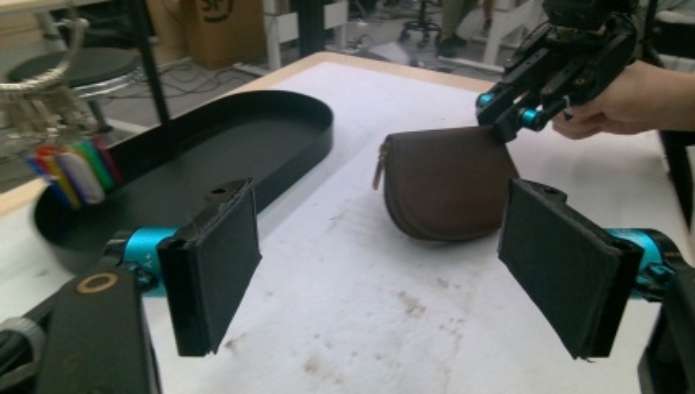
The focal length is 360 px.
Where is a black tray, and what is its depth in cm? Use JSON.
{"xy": [256, 135], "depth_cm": 41.7}
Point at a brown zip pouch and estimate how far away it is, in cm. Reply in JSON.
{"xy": [448, 168], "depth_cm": 27.1}
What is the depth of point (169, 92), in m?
2.116
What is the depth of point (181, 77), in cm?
231.5
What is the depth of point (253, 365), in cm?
20.2
